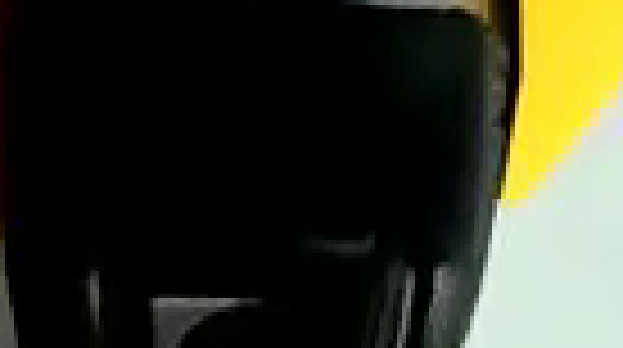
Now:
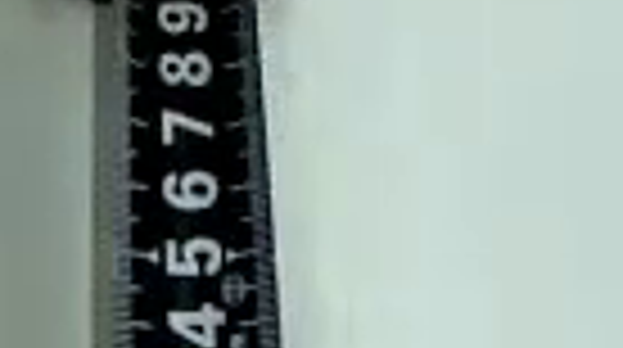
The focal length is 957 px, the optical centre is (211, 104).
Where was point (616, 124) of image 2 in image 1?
out of view
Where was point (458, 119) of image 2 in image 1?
out of view
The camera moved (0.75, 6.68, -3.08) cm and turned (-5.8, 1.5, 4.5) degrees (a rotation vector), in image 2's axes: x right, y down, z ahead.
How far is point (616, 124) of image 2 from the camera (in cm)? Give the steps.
Same point in image 1: out of view, so can't triangulate
Estimated depth ≈ 14.9 cm
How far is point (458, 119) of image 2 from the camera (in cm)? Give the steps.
Same point in image 1: out of view, so can't triangulate
Estimated depth ≈ 15.1 cm
